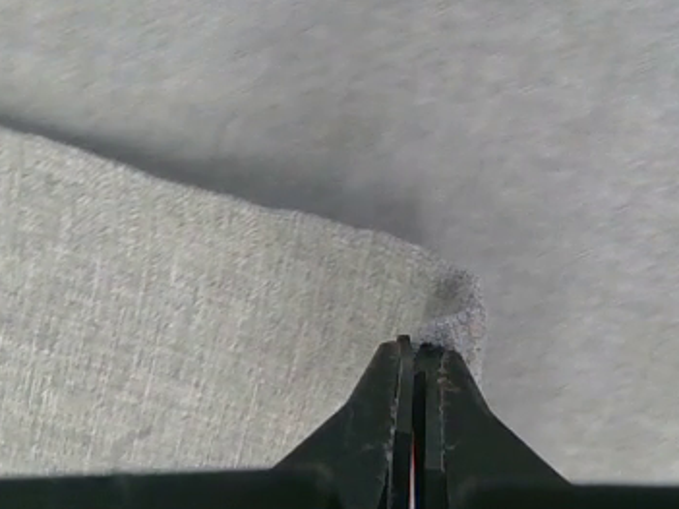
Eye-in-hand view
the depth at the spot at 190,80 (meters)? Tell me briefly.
It's roughly 0.178 m from the lens.
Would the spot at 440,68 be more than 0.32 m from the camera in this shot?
no
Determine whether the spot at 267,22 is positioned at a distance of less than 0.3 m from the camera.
yes
